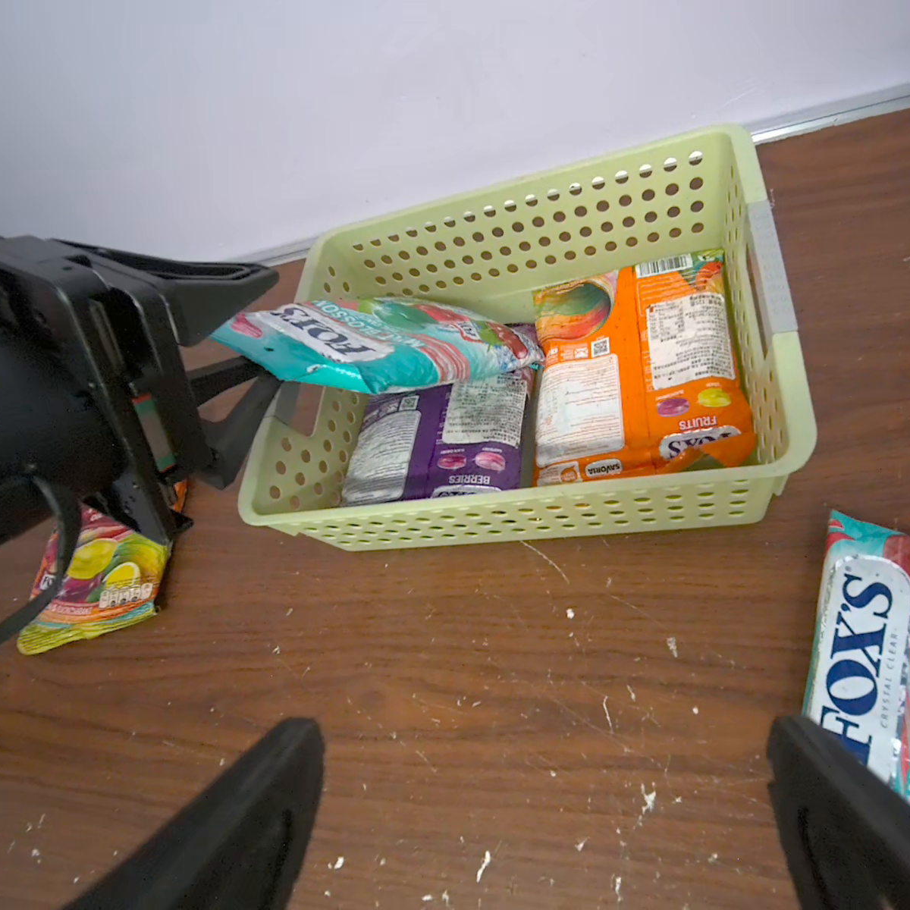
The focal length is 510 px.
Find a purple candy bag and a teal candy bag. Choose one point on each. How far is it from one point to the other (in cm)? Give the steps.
Purple candy bag: at (442, 441), depth ≈ 32.8 cm
Teal candy bag: at (386, 343), depth ≈ 31.1 cm
Offset in the image plane ≈ 6.4 cm
Depth offset = 32.8 - 31.1 = 1.7 cm
Distance = √(offset in the image plane² + depth offset²) = √(6.4² + 1.7²) = 6.6 cm
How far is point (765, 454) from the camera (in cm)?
26.6
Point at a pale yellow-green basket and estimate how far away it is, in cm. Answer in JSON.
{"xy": [521, 513], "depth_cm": 26.6}
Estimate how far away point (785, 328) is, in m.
0.239
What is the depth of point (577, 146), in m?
0.437
